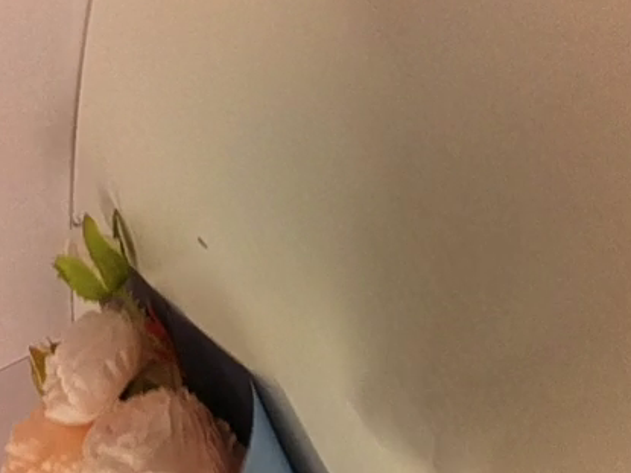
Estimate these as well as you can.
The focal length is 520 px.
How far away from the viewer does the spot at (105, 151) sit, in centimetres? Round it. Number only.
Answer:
21
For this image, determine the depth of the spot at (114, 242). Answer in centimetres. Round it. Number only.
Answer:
24
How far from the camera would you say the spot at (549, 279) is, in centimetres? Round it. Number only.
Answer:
6
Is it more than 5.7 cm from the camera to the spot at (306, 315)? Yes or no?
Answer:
Yes.
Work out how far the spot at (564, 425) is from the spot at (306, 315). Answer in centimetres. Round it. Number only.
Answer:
6
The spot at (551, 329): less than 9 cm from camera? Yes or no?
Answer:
Yes.
